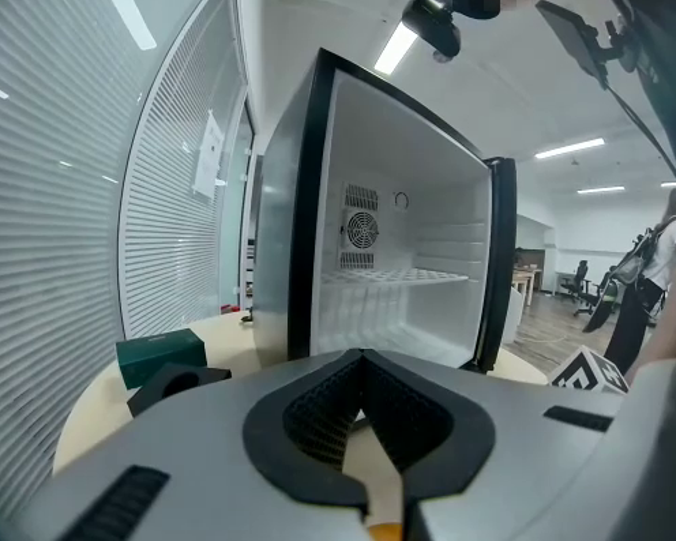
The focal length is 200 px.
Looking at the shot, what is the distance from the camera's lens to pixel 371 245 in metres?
0.471

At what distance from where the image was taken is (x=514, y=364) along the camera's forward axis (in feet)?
1.391

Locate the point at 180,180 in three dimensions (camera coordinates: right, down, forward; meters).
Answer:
(-0.760, -0.406, 0.808)

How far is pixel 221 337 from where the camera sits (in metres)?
0.525

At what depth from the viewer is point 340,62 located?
0.159 m

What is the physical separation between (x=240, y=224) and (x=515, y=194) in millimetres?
2686

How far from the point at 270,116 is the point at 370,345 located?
10.583 ft

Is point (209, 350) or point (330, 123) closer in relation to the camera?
point (330, 123)

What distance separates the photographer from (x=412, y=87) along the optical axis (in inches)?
83.46

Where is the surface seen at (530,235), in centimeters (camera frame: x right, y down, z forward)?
(538.7, -87.7, 432.2)

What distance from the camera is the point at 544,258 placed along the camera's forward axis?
4.230m

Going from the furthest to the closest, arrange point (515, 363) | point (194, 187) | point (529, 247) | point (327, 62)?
point (529, 247), point (194, 187), point (515, 363), point (327, 62)

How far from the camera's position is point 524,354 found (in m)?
1.677

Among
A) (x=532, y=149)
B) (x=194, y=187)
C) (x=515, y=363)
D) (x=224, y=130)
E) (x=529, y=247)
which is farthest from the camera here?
(x=529, y=247)

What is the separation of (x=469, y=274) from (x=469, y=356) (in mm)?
180

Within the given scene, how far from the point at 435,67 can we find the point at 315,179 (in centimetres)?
310.0

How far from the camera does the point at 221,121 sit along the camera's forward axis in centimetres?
112.6

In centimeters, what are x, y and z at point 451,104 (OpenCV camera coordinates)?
(166.9, -246.9, 221.8)

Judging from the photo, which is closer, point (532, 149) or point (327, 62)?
point (327, 62)

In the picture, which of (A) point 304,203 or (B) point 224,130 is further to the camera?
(B) point 224,130

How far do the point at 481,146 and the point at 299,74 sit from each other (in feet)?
11.167

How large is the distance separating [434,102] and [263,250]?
11.548ft

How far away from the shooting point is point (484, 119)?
228.8cm
